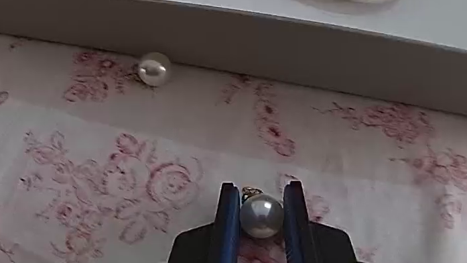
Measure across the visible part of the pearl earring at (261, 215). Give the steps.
Real span ≈ 1.4 cm
Edges: (259, 239), (263, 193)
Span in pixels = √((263 − 259)² + (239 − 193)²) = 46 px
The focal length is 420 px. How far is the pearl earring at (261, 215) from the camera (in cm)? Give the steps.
Distance = focal length × real span ÷ span in pixels = 420 × 1.4 ÷ 46 = 12.8 cm
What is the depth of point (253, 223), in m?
0.117
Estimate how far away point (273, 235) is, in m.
0.120
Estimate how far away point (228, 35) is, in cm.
14.4
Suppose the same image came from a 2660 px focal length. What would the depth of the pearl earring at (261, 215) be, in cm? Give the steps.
Distance = focal length × real span ÷ span in pixels = 2660 × 1.4 ÷ 46 = 81.0 cm
